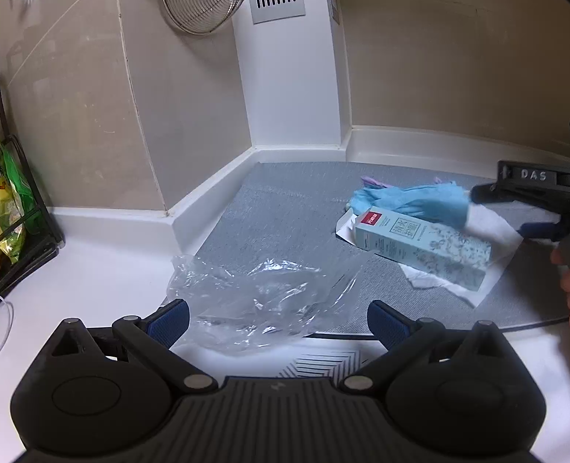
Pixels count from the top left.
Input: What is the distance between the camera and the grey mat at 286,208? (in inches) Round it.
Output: 13
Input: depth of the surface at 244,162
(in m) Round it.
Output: 0.40
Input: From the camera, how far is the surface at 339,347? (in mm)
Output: 175
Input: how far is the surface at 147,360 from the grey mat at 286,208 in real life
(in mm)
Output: 272
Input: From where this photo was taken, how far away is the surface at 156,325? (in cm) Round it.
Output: 10
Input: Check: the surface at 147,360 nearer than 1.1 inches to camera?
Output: No
